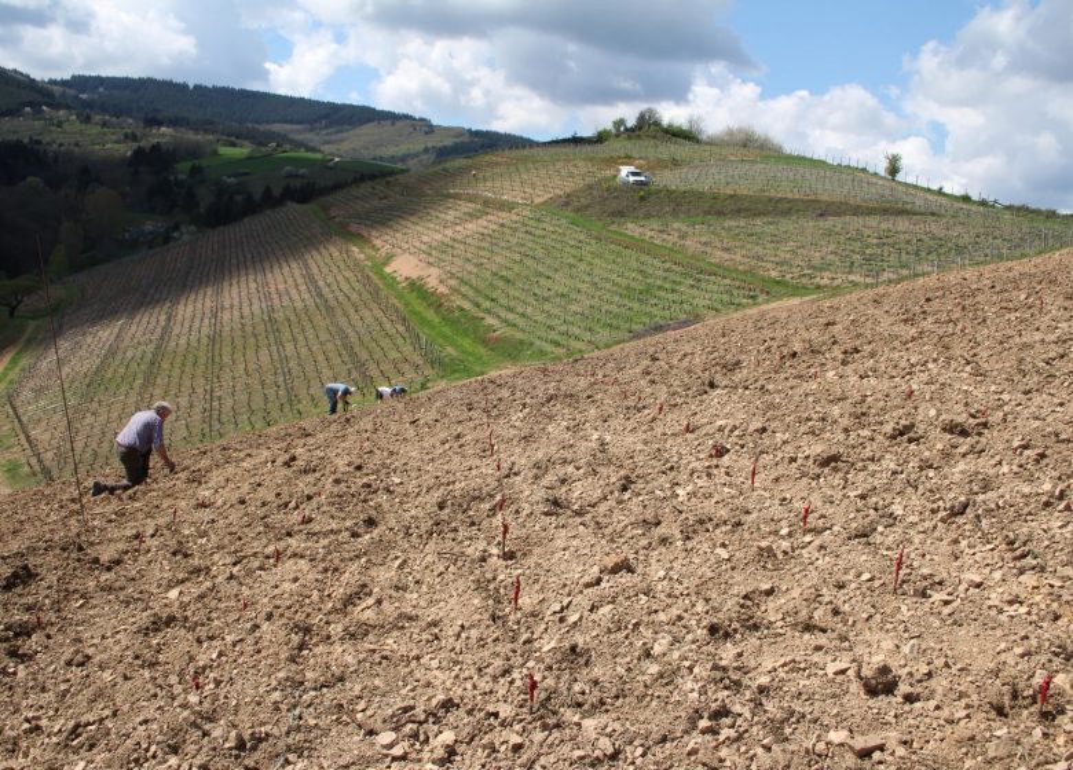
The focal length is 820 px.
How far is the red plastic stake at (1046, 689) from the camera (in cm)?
622.3
